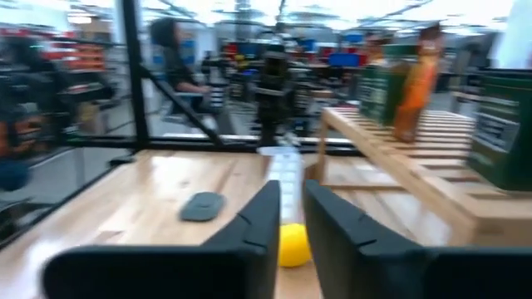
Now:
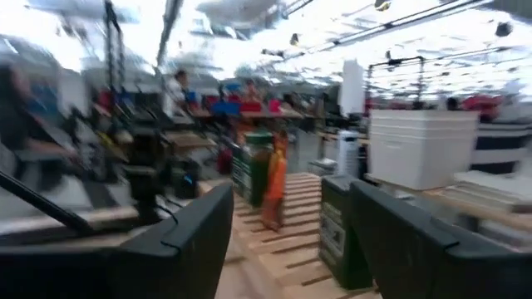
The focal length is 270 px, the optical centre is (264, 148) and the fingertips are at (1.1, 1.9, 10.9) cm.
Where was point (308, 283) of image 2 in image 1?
[452, 180]
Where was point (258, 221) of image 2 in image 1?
[388, 135]
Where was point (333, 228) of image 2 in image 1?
[495, 125]
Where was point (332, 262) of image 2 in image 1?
[486, 163]
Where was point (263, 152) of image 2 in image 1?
[402, 64]
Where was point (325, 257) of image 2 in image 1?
[476, 159]
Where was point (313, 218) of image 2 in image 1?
[453, 141]
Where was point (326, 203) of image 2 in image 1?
[489, 98]
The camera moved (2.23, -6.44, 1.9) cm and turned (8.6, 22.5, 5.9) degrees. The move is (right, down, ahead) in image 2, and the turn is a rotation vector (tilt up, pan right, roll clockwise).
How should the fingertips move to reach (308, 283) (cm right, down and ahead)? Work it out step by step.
In image 1: (452, 180)
Lens distortion: small
With the camera's turn undone = (452, 180) rotated by (-8.6, -22.5, -5.9) degrees = (329, 202)
Disparity in y = 202 − 283 = -81 px
Pixels from centre = 202 − 148 = 54 px
Depth = (focal length × move down − pixels from centre × move ahead) / disparity = (270 × (-6.44) − 54 × 1.9) / (-81) = (-1738.8 − 102.6) / (-81) = -1841.4 / (-81) = 22.7 cm
Right of the camera = (x − centre x) × depth / focal length = (308 − 264) × 22.7 / 270 = 3.7 cm
Down from the camera = (y − centre y) × depth / focal length = (283 − 148) × 22.7 / 270 = 11.3 cm
From the fingertips = (right, down, depth) − fingertips = (3.7, 11.3, 22.7) − (1.1, 1.9, 10.9) = (2.6, 9.4, 11.8) cm
Would the fingertips close on that exact spot? no
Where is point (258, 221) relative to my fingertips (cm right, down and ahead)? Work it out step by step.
In image 1: (388, 135)
Lens distortion: small
With the camera's turn undone = (388, 135) rotated by (-8.6, -22.5, -5.9) degrees = (275, 169)
Disparity in y = 169 − 221 = -52 px
Pixels from centre = 169 − 148 = 21 px
Depth = (focal length × move down − pixels from centre × move ahead) / disparity = (270 × (-6.44) − 21 × 1.9) / (-52) = (-1738.8 − 39.9) / (-52) = -1778.7 / (-52) = 34.2 cm
Right of the camera = (x − centre x) × depth / focal length = (258 − 264) × 34.2 / 270 = -0.8 cm
Down from the camera = (y − centre y) × depth / focal length = (221 − 148) × 34.2 / 270 = 9.2 cm
From the fingertips = (right, down, depth) − fingertips = (-0.8, 9.2, 34.2) − (1.1, 1.9, 10.9) = (-1.9, 7.3, 23.3) cm
Would the fingertips close on that exact spot? no
